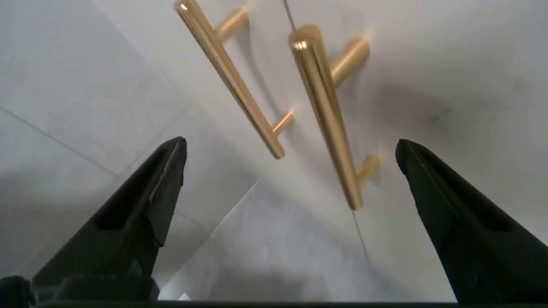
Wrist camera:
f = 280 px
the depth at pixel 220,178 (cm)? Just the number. 75.5
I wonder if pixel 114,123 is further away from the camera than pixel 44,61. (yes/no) yes
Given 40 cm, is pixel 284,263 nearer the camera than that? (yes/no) no
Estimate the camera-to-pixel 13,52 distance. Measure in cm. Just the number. 39.2
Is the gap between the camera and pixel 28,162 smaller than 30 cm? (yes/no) no
